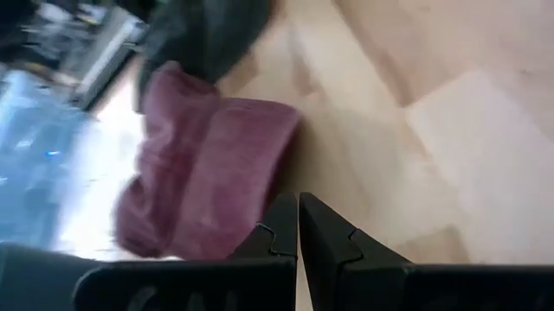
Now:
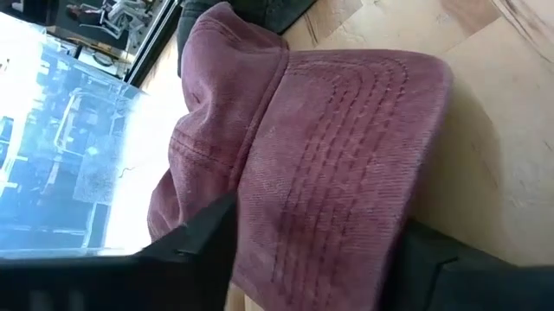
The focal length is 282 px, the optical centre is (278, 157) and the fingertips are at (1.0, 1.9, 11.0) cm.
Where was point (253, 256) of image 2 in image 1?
[197, 221]
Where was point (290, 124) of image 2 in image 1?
[219, 144]
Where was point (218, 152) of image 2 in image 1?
[175, 161]
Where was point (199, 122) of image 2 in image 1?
[162, 143]
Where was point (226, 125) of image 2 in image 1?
[181, 145]
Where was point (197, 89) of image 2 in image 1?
[158, 122]
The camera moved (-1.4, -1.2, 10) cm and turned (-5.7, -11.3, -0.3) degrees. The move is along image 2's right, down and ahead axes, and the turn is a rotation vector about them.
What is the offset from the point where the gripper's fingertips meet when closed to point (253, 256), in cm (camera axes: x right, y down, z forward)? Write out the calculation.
Match in image 1: (197, 221)
Lens distortion: small
With the camera's turn undone = (197, 221) rotated by (5.7, 11.3, 0.3) degrees = (255, 190)
Disparity in y = 190 - 256 = -66 px
Pixels from centre = 190 - 157 = 33 px
Depth = (focal length * move down - pixels from centre * move ahead) / disparity = (282 * (-1.2) - 33 * 10) / (-66) = (-338.4 - 330) / (-66) = -668.4 / (-66) = 10.1 cm
Right of the camera = (x - centre x) * depth / focal length = (253 - 278) * 10.1 / 282 = -0.9 cm
Down from the camera = (y - centre y) * depth / focal length = (256 - 157) * 10.1 / 282 = 3.5 cm
Offset = (right, down, depth) - fingertips = (-0.9, 3.5, 10.1) - (1.0, 1.9, 11.0) = (-1.9, 1.6, -0.9) cm
Between the fingers? maybe
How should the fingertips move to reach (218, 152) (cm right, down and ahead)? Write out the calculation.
Match in image 1: (175, 161)
Lens distortion: too large to triangulate
Depth: about 12.5 cm
Right of the camera = (x - centre x) * depth / focal length = (218 - 278) * 12.5 / 282 = -2.7 cm
Down from the camera = (y - centre y) * depth / focal length = (152 - 157) * 12.5 / 282 = -0.2 cm
Offset = (right, down, depth) - fingertips = (-2.7, -0.2, 12.5) - (1.0, 1.9, 11.0) = (-3.7, -2.1, 1.5) cm
Between the fingers? no
